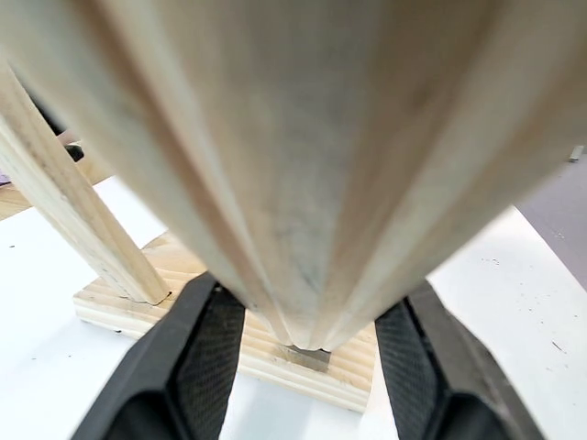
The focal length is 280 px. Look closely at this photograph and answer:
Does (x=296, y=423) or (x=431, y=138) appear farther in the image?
(x=296, y=423)

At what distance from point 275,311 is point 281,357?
0.313ft

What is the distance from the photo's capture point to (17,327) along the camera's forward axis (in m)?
0.207

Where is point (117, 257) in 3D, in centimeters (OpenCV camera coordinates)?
(-10.2, 0.8, 15.3)

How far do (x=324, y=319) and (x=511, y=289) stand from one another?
0.980ft

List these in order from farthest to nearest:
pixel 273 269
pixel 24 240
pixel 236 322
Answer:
pixel 24 240, pixel 236 322, pixel 273 269

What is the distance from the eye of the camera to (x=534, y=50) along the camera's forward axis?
0.110 feet

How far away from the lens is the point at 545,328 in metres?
0.248

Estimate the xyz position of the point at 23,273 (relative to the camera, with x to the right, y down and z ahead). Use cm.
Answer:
(-25.6, 2.9, 25.2)

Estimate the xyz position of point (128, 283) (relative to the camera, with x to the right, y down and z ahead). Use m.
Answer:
(-0.105, 0.025, 0.168)

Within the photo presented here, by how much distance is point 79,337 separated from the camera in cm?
20.5

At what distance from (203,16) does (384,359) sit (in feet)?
0.270

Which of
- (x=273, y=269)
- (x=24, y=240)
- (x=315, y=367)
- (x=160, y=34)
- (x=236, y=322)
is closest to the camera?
(x=160, y=34)

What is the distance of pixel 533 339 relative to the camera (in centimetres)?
23.7

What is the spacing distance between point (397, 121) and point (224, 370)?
2.79 inches

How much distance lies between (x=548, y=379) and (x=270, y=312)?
0.809 feet

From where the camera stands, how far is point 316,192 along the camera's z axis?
1.73 inches

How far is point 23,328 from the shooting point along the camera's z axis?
206 millimetres

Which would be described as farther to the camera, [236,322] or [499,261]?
[499,261]

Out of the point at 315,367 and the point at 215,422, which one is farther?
the point at 315,367

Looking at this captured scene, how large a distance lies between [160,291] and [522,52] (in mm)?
195

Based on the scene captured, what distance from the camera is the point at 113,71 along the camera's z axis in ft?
0.117

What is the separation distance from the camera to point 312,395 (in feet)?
0.587
